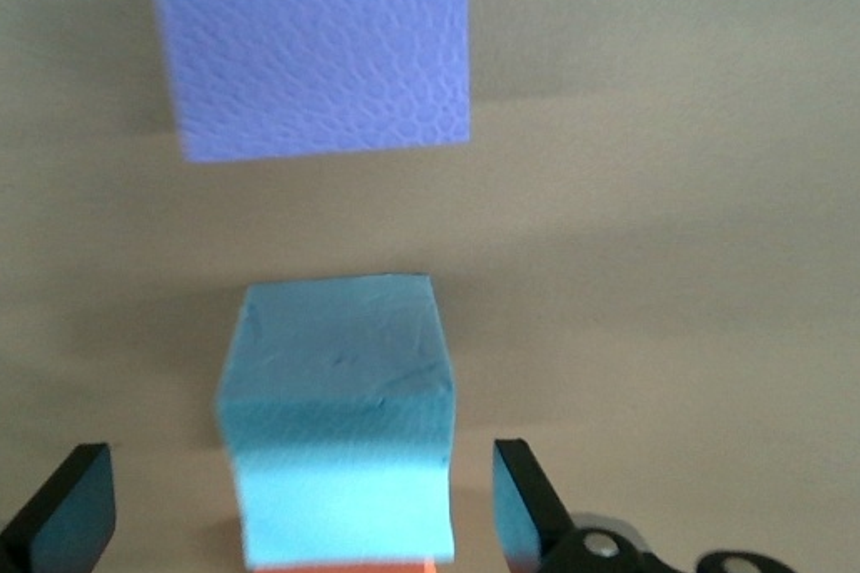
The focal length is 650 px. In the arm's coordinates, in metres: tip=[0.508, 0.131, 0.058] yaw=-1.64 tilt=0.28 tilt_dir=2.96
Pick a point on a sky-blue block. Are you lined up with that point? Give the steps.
Sky-blue block: at (336, 386)
Going straight down, the gripper lands at: (304, 451)
Gap right in the image: about 0.008 m
Gap up in the image: about 0.014 m
Image right, in the arm's axes = (cos(yaw), sin(yaw)) = (cos(-1.64), sin(-1.64)) = (-0.069, -0.998)
Image up, in the arm's axes = (-sin(yaw), cos(yaw)) = (0.998, -0.069)
Move = gap right * image right + gap up * image up = 0.008 * (-0.069, -0.998) + 0.014 * (0.998, -0.069) = (0.013, -0.009) m
Goal = tip + move = (0.508, 0.131) + (0.013, -0.009) = (0.521, 0.122) m
Length of the move = sqrt(0.013^2 + (-0.009)^2) = 0.016 m
Lined up (within 0.02 m)? 0.016 < 0.02, so yes
